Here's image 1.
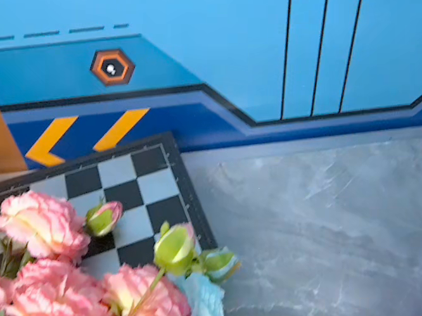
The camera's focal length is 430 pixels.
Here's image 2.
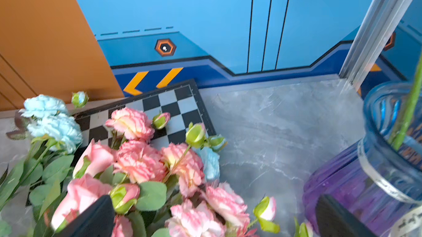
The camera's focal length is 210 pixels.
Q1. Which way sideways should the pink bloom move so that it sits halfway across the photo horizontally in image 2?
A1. right

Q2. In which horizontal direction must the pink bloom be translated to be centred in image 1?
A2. right

